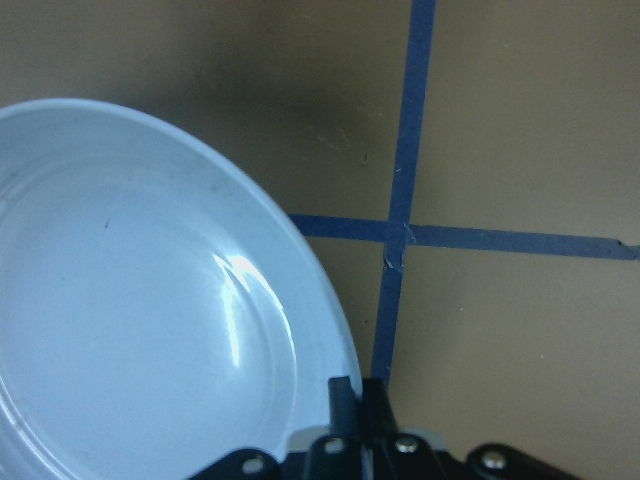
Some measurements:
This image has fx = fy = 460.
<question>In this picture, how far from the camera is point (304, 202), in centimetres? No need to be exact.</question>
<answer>~21 centimetres</answer>
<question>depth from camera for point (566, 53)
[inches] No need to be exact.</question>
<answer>~8 inches</answer>
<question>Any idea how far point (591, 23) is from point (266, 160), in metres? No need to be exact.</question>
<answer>~0.15 metres</answer>
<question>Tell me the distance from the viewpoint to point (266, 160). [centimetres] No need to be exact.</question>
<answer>~20 centimetres</answer>
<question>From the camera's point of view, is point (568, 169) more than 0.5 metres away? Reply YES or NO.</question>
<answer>NO</answer>
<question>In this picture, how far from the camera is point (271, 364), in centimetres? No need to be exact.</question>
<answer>~20 centimetres</answer>
